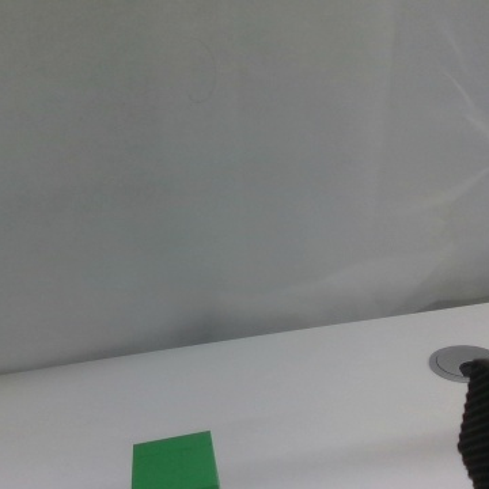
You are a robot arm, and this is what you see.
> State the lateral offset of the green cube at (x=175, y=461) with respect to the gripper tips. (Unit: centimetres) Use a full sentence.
For the fingers to line up with the green cube at (x=175, y=461), the hand should shift 1.5 cm to the left.
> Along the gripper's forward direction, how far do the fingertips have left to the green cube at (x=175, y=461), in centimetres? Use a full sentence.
Measured along the approach axis, the fingertips are short of the green cube at (x=175, y=461) by 20.9 cm.
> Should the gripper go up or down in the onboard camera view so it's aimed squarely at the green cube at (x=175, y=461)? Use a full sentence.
In this camera frame, the fingers aim at the green cube at (x=175, y=461) once they move down.
